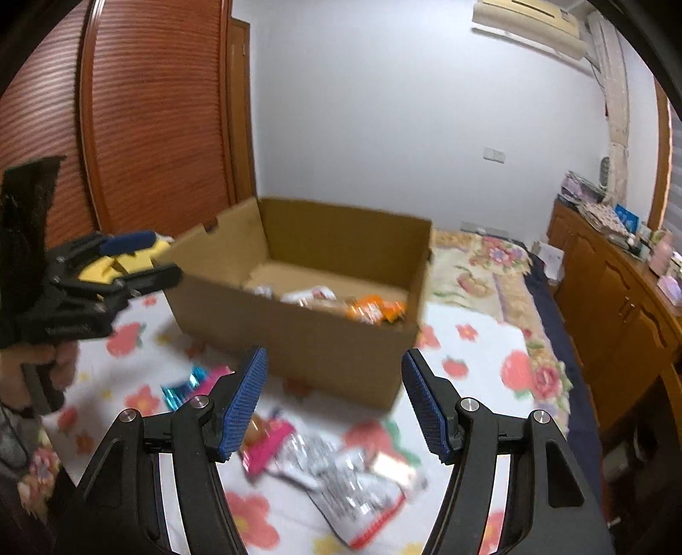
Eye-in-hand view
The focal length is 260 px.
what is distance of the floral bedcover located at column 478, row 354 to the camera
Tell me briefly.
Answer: Looks like 27.0 centimetres.
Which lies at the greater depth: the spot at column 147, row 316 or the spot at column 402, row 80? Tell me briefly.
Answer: The spot at column 402, row 80, by depth.
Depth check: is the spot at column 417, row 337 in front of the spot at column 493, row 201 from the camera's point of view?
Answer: yes
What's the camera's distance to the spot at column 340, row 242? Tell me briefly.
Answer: Looks like 38.5 centimetres.
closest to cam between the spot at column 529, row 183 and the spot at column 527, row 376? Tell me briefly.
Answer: The spot at column 527, row 376, by the look of it.
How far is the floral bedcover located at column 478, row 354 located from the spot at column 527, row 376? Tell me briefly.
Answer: Roughly 7.3 centimetres in a straight line.
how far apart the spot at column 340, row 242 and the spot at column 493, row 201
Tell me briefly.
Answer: My estimate is 169.3 centimetres.
